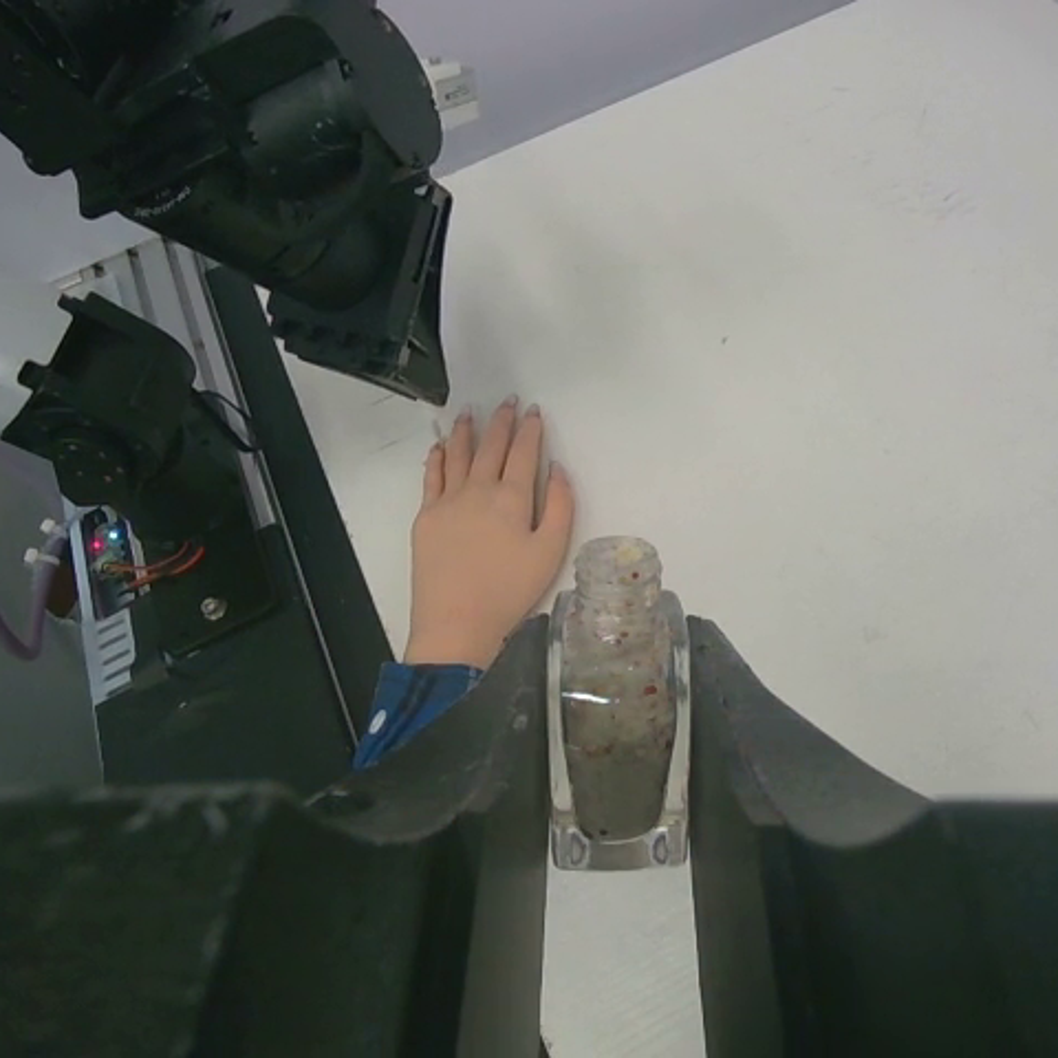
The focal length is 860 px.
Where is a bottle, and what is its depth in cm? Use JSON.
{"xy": [620, 695], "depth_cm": 11.7}
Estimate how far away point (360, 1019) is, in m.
0.053
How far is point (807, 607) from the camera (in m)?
0.463
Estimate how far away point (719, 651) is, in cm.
12.5
